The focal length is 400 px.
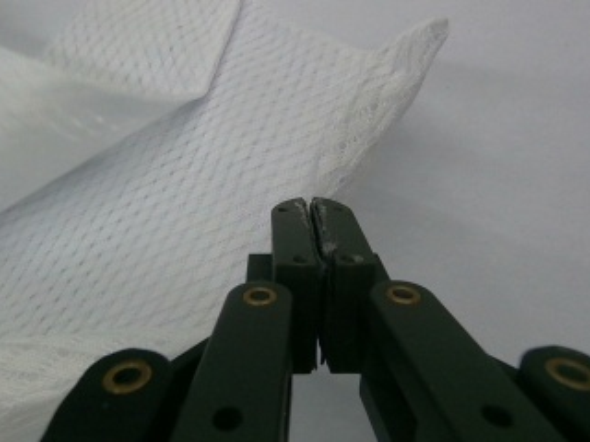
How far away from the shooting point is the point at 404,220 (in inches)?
5.43

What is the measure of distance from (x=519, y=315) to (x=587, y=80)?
0.302 ft

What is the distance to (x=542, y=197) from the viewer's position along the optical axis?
132 millimetres

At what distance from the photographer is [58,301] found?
13.6cm

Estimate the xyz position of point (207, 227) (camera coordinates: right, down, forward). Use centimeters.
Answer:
(-3.1, 0.2, 14.1)

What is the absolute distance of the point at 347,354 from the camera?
0.252ft

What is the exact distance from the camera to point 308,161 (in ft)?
0.458

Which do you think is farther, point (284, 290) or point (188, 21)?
point (188, 21)

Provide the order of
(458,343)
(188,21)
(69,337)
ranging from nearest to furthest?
(458,343), (69,337), (188,21)

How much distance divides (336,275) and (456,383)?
29mm

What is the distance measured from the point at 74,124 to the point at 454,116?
15.6 centimetres

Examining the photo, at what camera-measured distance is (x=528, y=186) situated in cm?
13.5

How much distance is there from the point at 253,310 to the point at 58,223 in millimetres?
126

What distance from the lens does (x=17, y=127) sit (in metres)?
0.168

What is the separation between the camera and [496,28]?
0.534 ft

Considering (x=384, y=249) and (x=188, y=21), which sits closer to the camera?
(x=384, y=249)

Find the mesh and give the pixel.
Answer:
[124,212]

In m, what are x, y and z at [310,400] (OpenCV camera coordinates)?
(0.005, 0.054, 0.120)
